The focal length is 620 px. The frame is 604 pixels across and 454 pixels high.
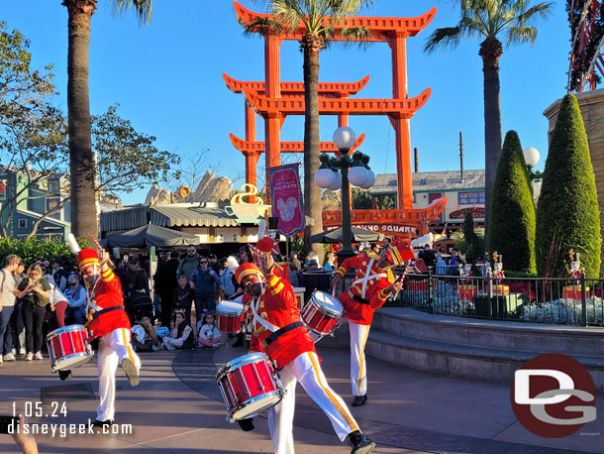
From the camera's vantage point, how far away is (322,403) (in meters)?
5.39

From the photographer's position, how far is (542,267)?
12.2 meters

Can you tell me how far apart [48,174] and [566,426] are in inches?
1019

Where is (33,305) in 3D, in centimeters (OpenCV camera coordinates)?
(-497, 146, 1149)

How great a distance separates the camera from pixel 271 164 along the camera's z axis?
33.8 m

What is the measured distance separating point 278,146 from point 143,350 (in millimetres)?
23658

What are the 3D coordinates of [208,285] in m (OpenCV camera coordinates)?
(-2.01, 1.27, 13.37)

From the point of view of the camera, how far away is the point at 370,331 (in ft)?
36.6

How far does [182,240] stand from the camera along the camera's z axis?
16.9m

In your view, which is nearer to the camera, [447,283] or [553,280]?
[553,280]

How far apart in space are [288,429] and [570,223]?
337 inches

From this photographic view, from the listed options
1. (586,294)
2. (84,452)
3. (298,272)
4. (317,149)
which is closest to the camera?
(84,452)

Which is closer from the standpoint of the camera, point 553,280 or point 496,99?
point 553,280

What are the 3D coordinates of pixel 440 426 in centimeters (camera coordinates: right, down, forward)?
(146, 210, 655)

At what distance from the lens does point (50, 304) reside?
12234 millimetres

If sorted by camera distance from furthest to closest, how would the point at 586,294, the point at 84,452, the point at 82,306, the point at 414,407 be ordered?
the point at 82,306 > the point at 586,294 > the point at 414,407 > the point at 84,452

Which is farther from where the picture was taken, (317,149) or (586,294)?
(317,149)

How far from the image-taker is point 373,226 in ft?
129

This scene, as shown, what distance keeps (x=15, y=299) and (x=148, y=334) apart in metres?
2.50

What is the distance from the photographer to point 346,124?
1570 inches

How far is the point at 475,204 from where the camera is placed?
68812 millimetres

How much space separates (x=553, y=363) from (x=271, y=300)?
4.66 m

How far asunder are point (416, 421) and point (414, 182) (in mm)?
71059
